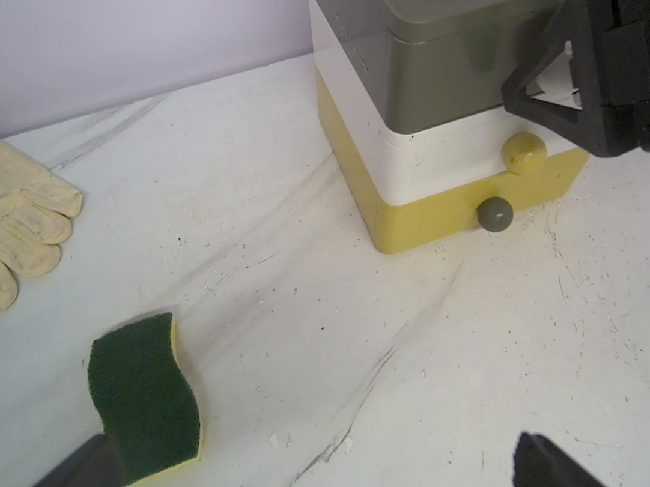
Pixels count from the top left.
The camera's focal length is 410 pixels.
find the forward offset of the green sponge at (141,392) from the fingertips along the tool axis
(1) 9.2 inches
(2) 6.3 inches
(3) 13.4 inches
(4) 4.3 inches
2
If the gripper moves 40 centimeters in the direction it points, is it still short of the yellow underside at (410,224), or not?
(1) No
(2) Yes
1
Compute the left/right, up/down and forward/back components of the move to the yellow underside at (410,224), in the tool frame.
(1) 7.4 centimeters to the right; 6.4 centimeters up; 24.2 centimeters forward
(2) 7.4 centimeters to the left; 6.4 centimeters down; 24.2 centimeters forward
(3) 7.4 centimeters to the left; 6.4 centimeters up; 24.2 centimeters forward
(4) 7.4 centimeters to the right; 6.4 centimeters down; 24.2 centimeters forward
4
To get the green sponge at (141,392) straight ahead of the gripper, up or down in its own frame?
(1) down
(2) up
1
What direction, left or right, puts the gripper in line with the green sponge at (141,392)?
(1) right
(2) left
2
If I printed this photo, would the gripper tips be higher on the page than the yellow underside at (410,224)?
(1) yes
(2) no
2
